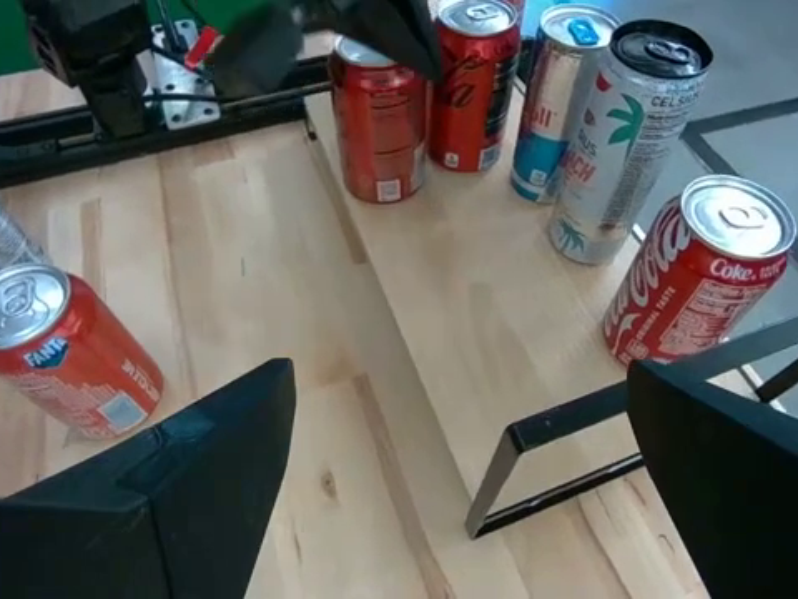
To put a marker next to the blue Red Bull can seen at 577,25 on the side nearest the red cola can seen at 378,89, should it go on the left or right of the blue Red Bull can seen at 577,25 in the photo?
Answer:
Left.
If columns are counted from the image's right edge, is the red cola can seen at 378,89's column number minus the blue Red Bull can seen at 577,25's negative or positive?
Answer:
Positive.
